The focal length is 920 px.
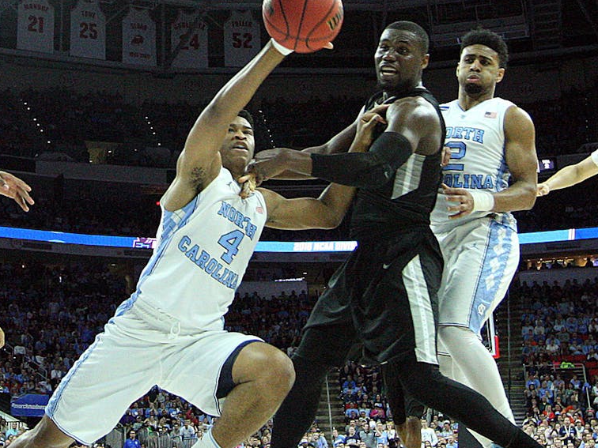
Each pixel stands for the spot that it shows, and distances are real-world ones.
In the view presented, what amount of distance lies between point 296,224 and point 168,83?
89.9ft

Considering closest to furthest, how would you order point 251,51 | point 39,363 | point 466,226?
point 466,226 < point 39,363 < point 251,51

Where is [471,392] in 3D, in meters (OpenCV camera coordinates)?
(0.72, 0.70, 3.85)

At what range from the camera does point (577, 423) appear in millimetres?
19177

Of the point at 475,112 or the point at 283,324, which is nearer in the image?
the point at 475,112

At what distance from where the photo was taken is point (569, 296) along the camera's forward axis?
2734cm

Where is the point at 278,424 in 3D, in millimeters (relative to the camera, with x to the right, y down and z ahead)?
(-103, 983, 4464)

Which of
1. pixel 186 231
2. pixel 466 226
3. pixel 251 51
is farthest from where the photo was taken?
pixel 251 51

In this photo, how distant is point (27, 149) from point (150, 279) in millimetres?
25618

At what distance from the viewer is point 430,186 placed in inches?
168

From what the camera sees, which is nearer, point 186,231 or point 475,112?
point 186,231

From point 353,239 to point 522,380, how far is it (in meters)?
21.9

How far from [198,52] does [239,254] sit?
983 inches

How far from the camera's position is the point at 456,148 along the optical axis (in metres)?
4.83

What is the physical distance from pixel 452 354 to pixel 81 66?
26.9 meters

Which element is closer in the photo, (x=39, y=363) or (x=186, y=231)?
(x=186, y=231)

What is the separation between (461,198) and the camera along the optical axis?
3.97m

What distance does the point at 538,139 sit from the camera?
29.0 m

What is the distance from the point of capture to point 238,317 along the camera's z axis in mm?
27838

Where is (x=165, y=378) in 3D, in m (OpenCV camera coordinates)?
(-0.57, 0.66, 3.91)

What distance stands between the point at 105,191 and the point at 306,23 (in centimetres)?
2741

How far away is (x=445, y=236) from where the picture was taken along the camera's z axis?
4745 mm

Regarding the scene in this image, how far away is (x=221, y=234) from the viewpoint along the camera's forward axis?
3988 mm
